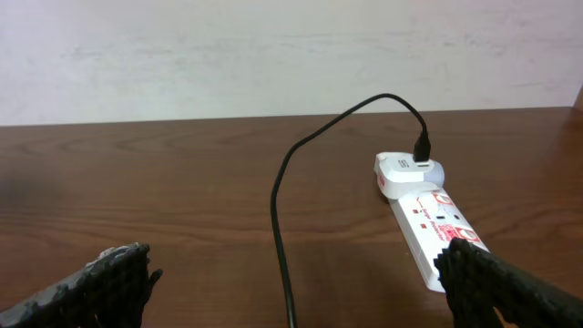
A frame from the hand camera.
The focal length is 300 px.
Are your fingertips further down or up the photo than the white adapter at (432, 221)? Down.
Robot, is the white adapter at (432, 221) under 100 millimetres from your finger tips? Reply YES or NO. NO.
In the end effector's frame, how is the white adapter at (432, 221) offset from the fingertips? Right 144 millimetres, then down 107 millimetres, then forward 175 millimetres.
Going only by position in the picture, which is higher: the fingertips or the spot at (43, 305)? The fingertips.
